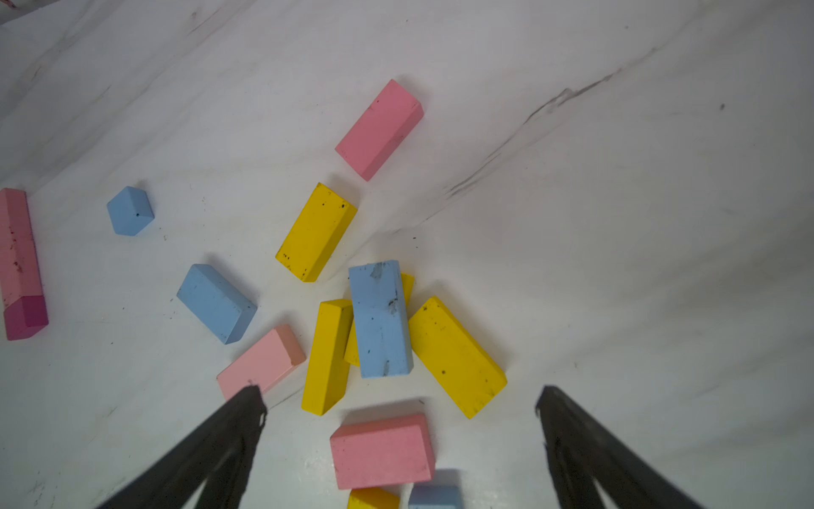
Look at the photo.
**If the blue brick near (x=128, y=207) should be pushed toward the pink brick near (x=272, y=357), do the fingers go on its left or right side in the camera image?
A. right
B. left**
B

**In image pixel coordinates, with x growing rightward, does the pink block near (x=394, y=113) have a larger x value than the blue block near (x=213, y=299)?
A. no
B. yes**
B

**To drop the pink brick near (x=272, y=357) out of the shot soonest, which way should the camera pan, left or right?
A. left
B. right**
B

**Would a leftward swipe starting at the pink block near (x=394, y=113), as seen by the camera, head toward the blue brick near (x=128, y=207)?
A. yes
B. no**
A

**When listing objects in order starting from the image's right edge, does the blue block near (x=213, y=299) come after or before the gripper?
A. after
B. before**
A

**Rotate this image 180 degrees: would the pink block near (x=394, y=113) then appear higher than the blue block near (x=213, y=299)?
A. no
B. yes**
A

